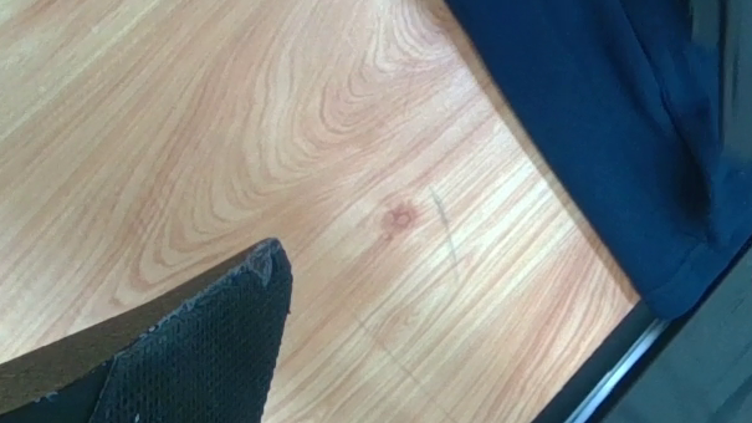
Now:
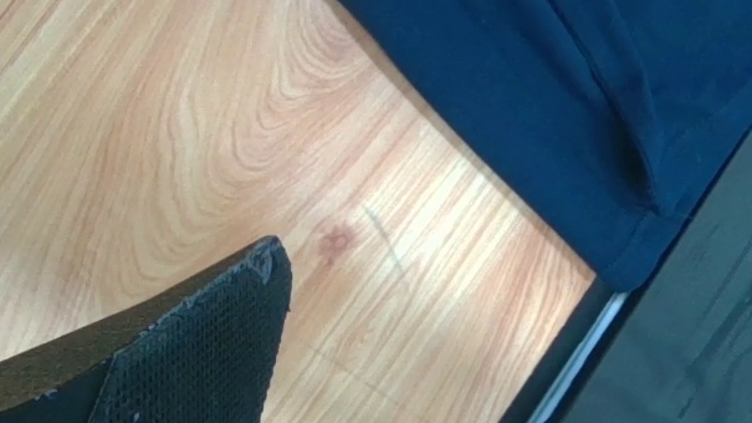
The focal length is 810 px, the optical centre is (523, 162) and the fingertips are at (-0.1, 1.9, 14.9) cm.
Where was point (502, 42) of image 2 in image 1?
[584, 55]
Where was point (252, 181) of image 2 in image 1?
[333, 143]
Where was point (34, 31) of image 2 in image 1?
out of view
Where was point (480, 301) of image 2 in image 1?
[523, 306]
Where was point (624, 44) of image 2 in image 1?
[695, 72]
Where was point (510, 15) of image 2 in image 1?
[594, 31]
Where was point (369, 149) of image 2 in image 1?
[445, 135]
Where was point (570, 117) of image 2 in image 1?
[636, 136]
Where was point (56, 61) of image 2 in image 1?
out of view
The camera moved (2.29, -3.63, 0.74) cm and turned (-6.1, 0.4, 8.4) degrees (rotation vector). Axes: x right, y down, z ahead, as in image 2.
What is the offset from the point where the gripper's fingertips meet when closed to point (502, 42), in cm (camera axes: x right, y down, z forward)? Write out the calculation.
Same point in image 1: (584, 55)
Lens distortion: small
With the camera's turn undone = (584, 55) rotated by (6.1, -0.4, -8.4) degrees = (557, -42)
Disparity in y = -42 - 42 = -84 px
Pixels from centre = -42 - 162 = -204 px
Depth = (focal length * move down - pixels from centre * move ahead) / disparity = (810 * (-3.63) - (-204) * 0.74) / (-84) = (-2940.3 - (-150.96)) / (-84) = -2789.34 / (-84) = 33.2 cm
Right of the camera = (x - centre x) * depth / focal length = (502 - 523) * 33.2 / 810 = -0.9 cm
Down from the camera = (y - centre y) * depth / focal length = (42 - 162) * 33.2 / 810 = -4.9 cm
Offset = (right, down, depth) - fingertips = (-0.9, -4.9, 33.2) - (-0.1, 1.9, 14.9) = (-0.8, -6.8, 18.3) cm
If I closed now, would that point be between the fingertips? no
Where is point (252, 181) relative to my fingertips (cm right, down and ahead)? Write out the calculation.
Same point in image 1: (333, 143)
Lens distortion: small
With the camera's turn undone = (333, 143) rotated by (6.1, -0.4, -8.4) degrees = (319, 85)
Disparity in y = 85 - 181 = -96 px
Pixels from centre = 85 - 162 = -77 px
Depth = (focal length * move down - pixels from centre * move ahead) / disparity = (810 * (-3.63) - (-77) * 0.74) / (-96) = (-2940.3 - (-56.98)) / (-96) = -2883.32 / (-96) = 30.0 cm
Right of the camera = (x - centre x) * depth / focal length = (252 - 523) * 30.0 / 810 = -10.0 cm
Down from the camera = (y - centre y) * depth / focal length = (181 - 162) * 30.0 / 810 = 0.7 cm
Offset = (right, down, depth) - fingertips = (-10.0, 0.7, 30.0) - (-0.1, 1.9, 14.9) = (-9.9, -1.2, 15.1) cm
If I closed now, would that point be between the fingertips? no
